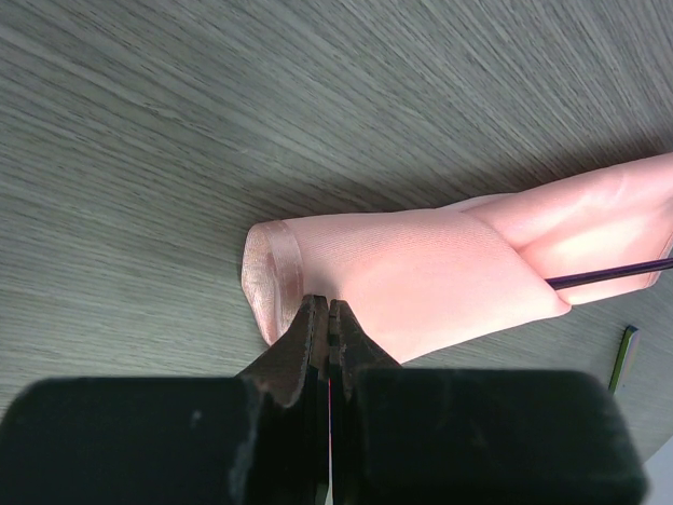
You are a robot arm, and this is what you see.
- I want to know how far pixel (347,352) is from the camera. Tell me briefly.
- Approximately 95 millimetres.
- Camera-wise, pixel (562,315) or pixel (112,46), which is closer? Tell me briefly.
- Pixel (112,46) is closest.
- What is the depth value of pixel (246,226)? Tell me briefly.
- Pixel (246,226) sits about 146 millimetres away.
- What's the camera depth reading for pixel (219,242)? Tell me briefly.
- I'd estimate 144 millimetres.
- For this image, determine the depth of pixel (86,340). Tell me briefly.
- Around 141 millimetres.
